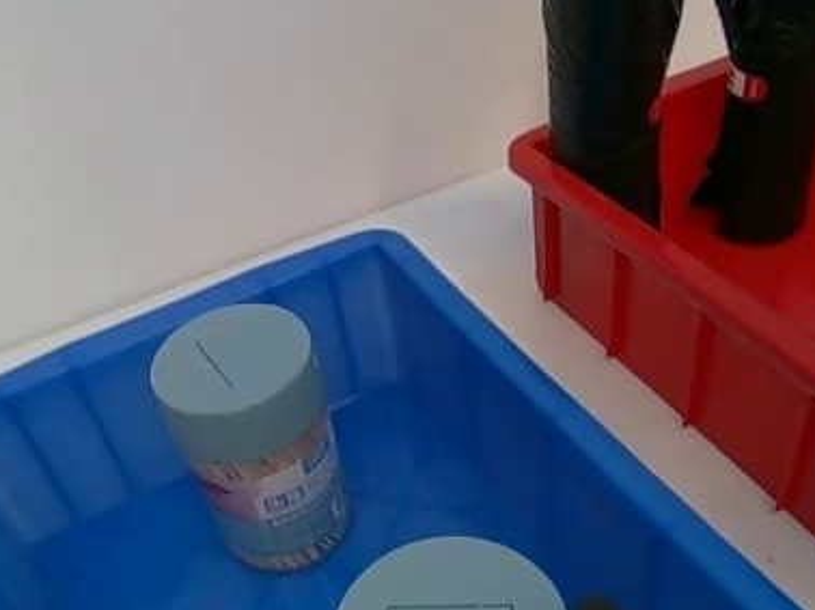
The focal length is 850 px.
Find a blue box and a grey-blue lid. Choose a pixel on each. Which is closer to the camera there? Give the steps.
Blue box: pixel (76, 555), depth ≈ 30.6 cm
Grey-blue lid: pixel (236, 373), depth ≈ 24.4 cm
Comparison: 24.4 < 30.6
Answer: grey-blue lid
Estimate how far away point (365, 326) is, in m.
0.330
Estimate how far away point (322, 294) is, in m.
0.312
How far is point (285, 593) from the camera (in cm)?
28.3
